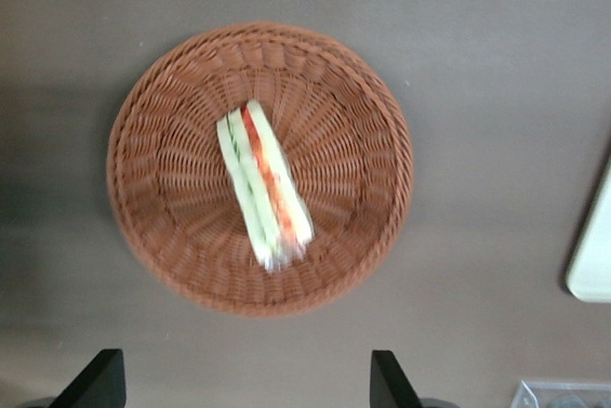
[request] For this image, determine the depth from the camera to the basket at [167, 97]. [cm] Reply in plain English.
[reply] The z-distance from the camera to the basket at [167, 97] is 39.4 centimeters.
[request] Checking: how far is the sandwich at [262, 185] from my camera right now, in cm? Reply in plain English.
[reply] The distance between the lens and the sandwich at [262, 185] is 36.5 centimeters.
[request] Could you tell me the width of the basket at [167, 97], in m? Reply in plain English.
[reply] The basket at [167, 97] is approximately 0.290 meters in width.
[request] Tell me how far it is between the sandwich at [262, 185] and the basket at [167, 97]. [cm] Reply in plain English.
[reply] Going straight from the sandwich at [262, 185] to the basket at [167, 97] covers 12.8 centimeters.
